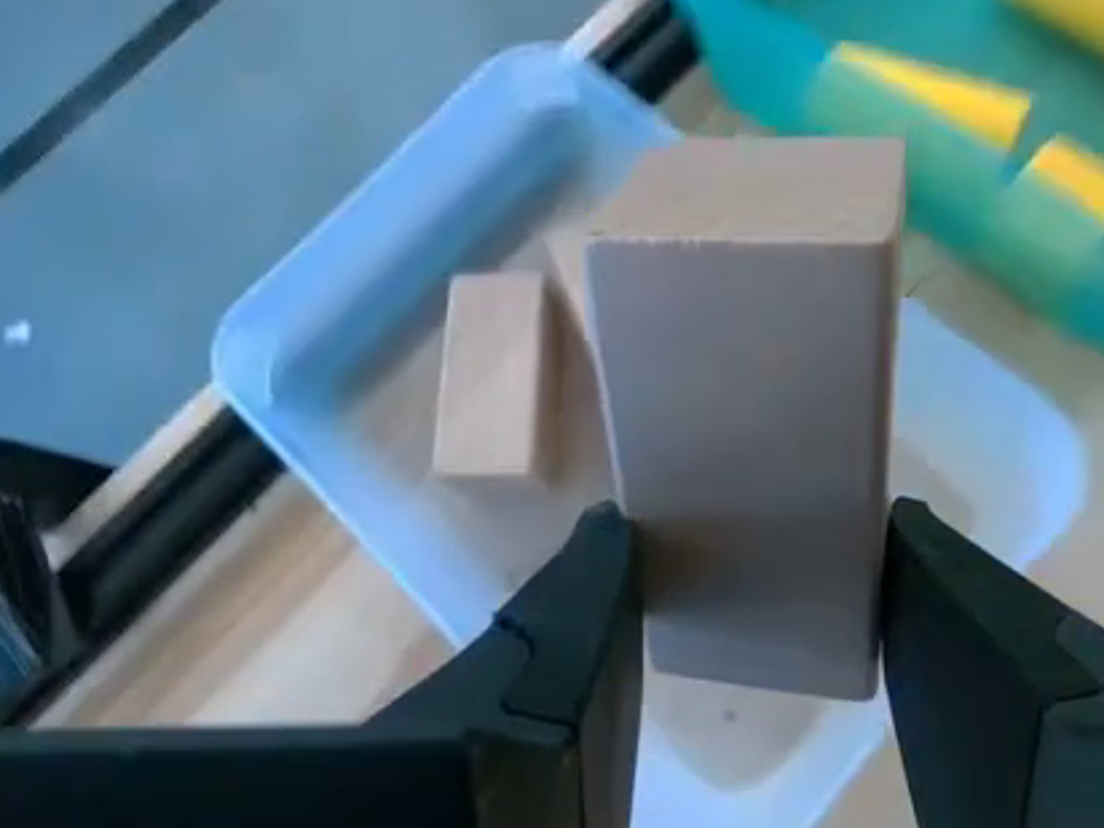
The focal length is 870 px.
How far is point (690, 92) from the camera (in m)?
0.295
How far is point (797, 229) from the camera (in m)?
0.075
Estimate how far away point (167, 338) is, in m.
1.231
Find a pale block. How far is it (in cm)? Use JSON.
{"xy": [751, 223], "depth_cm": 7.7}
